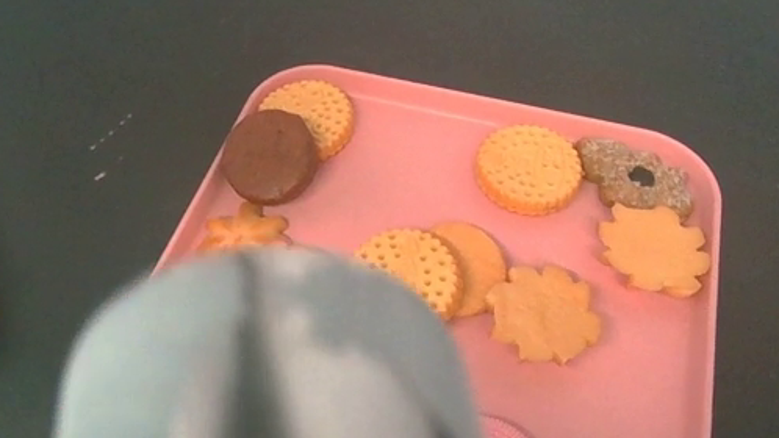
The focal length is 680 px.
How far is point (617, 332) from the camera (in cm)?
26.6
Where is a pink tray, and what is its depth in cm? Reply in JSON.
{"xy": [613, 410], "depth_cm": 24.9}
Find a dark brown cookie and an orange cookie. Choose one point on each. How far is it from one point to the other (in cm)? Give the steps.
Dark brown cookie: pixel (268, 157), depth: about 30.5 cm
Orange cookie: pixel (526, 163), depth: about 30.5 cm
Offset in the image plane: about 11.6 cm
Depth offset = 30.5 - 30.5 = 0.0 cm
Total distance = sqrt(offset in the image plane^2 + depth offset^2) = sqrt(11.6^2 + 0.0^2) = 11.6 cm
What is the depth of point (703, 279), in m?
0.27
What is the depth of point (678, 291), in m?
0.26
